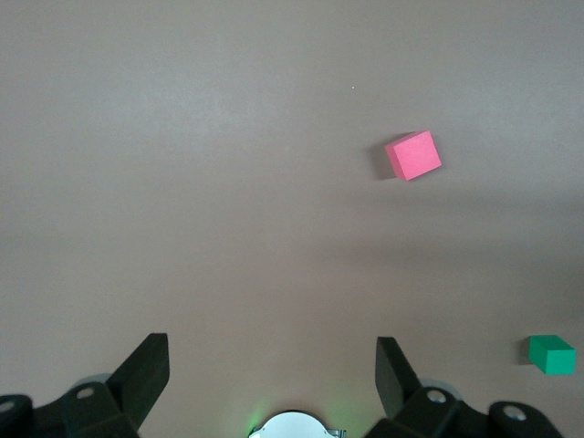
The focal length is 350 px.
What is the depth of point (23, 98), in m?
0.603
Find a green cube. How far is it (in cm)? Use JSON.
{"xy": [552, 355], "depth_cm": 63.1}
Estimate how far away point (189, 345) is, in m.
0.697
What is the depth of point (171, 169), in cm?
62.3
